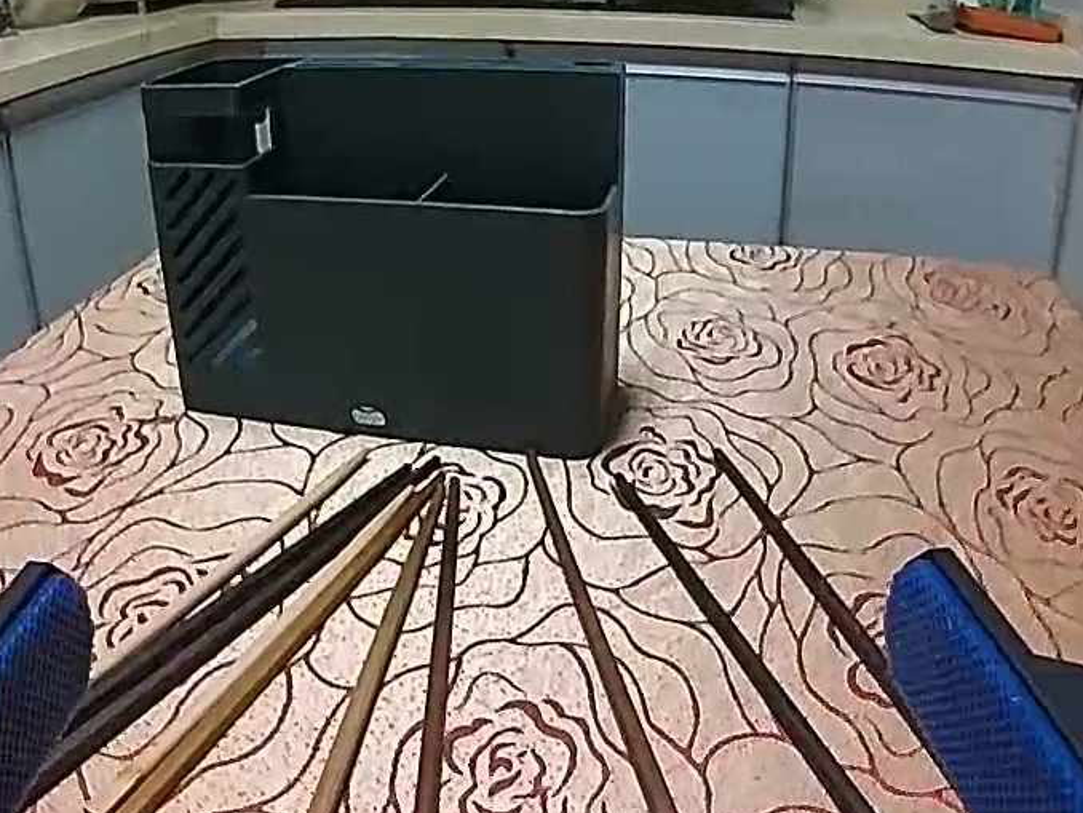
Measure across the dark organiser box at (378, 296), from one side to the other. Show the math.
Physical size ≈ 16.6 cm
Edge pixels: (376, 430), (383, 61)
Size in the image = √((383 − 376)² + (430 − 61)²) = 369 px
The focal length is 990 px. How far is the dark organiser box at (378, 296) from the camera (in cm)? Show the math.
Depth = focal length × physical size / size in the image = 990 × 16.6 / 369 = 44.5 cm
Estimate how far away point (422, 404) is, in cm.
43.5
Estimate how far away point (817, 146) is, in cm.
118.2
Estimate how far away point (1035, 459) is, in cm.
40.6
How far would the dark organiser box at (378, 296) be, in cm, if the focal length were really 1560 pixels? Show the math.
Depth = focal length × physical size / size in the image = 1560 × 16.6 / 369 = 70.2 cm
